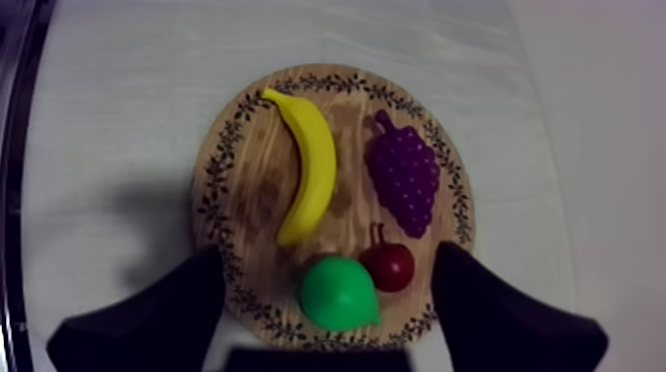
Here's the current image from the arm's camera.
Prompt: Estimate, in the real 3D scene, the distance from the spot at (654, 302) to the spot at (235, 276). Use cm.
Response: 55.2 cm

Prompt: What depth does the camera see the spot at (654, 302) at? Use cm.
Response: 40.1 cm

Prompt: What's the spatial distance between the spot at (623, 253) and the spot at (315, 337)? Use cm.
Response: 45.5 cm

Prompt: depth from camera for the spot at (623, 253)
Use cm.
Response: 45.0 cm

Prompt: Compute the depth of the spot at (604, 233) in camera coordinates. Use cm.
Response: 48.0 cm

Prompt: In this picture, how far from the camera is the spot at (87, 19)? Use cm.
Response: 30.4 cm

